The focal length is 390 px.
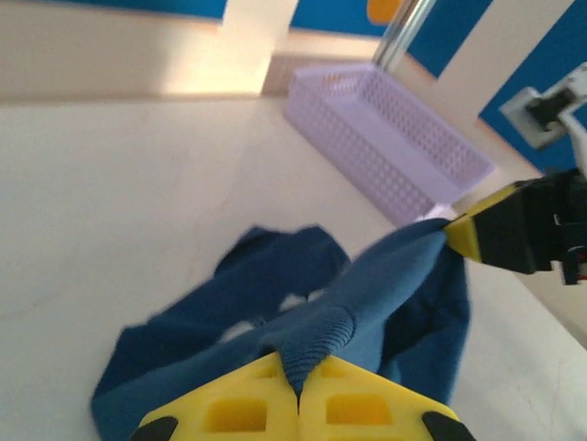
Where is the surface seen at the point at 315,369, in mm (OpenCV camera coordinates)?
(5, 31, 79)

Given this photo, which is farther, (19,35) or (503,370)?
(503,370)

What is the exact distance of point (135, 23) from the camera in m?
0.504

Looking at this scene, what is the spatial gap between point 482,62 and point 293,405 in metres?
0.788

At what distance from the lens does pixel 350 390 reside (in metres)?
0.071

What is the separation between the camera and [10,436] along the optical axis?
0.922 feet

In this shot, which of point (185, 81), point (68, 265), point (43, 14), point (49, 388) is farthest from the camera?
point (185, 81)

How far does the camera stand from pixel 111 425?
0.294 metres

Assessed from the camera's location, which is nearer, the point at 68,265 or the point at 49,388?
the point at 49,388

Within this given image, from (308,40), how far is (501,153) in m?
0.402

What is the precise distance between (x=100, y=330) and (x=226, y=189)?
244 millimetres

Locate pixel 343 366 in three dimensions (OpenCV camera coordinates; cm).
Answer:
(1.0, 3.0, 8.1)

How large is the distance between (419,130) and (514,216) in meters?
0.567

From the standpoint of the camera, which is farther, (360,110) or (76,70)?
(360,110)

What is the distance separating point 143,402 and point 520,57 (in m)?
0.739

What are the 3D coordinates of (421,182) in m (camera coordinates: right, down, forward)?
(0.239, -0.071, 0.731)

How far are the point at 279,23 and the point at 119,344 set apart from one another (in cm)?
53.2

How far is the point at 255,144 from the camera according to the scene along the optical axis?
0.622 m

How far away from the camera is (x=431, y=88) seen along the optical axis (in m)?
0.784

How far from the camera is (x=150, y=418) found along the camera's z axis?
63 mm

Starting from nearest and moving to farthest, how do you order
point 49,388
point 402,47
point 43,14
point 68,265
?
1. point 49,388
2. point 68,265
3. point 43,14
4. point 402,47

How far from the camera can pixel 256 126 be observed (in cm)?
65.6

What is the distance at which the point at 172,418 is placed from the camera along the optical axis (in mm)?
63
